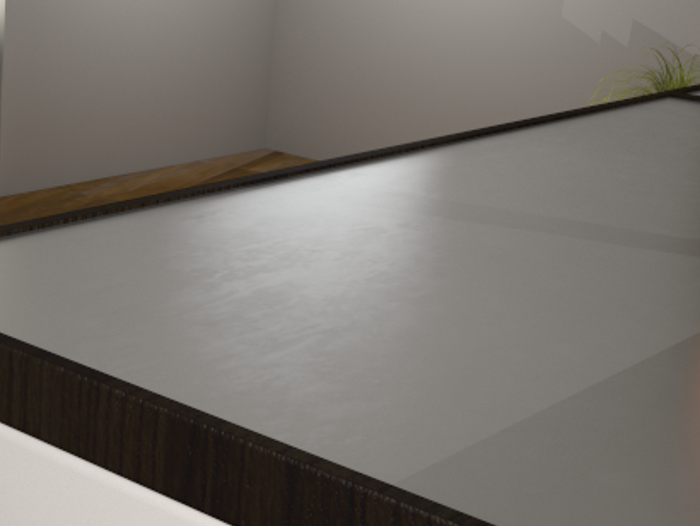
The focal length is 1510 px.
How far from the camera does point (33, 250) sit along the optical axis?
118cm

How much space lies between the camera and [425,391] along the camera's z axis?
0.96 m

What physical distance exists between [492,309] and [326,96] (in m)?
5.83

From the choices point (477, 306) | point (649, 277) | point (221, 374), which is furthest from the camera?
point (649, 277)

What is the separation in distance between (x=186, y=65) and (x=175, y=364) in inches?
225

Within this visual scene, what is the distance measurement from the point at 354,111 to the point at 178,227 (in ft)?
18.4

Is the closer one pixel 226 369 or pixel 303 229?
pixel 226 369

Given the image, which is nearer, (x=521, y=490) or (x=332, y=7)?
(x=521, y=490)

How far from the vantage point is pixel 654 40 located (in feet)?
19.6

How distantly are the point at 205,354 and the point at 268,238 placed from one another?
30cm

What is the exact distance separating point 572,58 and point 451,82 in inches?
22.7

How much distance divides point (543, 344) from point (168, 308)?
26cm

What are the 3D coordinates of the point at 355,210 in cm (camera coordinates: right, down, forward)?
(0, -5, 140)

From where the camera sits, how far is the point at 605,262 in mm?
1302

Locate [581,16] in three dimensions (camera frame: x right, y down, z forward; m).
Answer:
(0.92, -0.99, 6.13)

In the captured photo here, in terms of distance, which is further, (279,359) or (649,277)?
(649,277)

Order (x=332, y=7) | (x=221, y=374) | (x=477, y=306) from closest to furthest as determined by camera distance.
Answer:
(x=221, y=374) < (x=477, y=306) < (x=332, y=7)

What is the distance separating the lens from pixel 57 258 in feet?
3.81

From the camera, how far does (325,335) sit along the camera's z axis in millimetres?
1046

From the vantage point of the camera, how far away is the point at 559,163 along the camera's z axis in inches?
66.6

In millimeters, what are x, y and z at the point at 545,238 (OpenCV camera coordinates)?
(171, -23, 1362)

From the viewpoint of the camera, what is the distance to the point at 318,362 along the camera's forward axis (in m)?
0.99

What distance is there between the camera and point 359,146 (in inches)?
270
